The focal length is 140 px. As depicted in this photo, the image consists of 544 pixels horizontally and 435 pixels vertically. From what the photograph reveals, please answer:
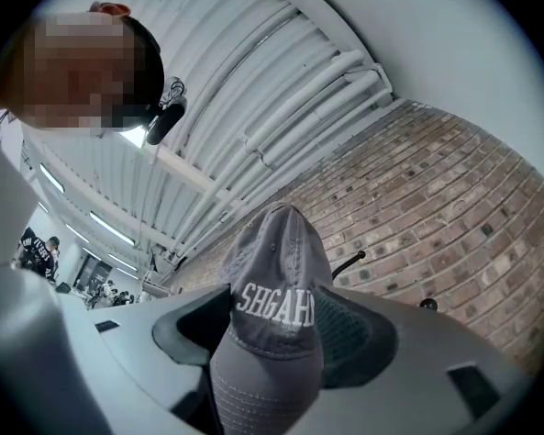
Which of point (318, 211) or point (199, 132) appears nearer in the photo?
point (318, 211)

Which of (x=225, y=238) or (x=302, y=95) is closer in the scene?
(x=302, y=95)

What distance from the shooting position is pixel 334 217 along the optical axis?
2.112 ft

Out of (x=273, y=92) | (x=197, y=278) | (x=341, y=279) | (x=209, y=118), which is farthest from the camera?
(x=197, y=278)

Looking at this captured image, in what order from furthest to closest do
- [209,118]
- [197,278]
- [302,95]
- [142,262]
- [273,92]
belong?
[142,262]
[197,278]
[209,118]
[273,92]
[302,95]

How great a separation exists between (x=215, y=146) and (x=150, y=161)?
714 millimetres

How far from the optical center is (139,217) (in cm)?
210.9

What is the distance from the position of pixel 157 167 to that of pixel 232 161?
1.223 m

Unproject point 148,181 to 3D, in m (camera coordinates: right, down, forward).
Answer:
(-1.750, -0.519, 1.520)

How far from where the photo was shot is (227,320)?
84 mm

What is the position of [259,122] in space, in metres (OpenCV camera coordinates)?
(-0.112, -0.871, 1.119)

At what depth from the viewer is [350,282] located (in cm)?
43.5

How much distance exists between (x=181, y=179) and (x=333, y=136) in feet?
5.002

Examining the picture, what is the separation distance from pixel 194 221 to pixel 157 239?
164.0 centimetres

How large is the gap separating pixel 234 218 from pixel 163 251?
2.623 meters

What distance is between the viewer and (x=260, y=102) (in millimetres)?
989

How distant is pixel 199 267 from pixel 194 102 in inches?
76.08

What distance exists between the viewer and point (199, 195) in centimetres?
171.9

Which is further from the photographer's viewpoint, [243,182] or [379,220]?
[243,182]

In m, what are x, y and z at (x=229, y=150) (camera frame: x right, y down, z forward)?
(-0.432, -0.689, 1.310)

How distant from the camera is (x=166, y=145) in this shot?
1.224m

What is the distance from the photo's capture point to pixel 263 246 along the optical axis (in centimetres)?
12.0

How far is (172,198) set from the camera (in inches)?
69.88
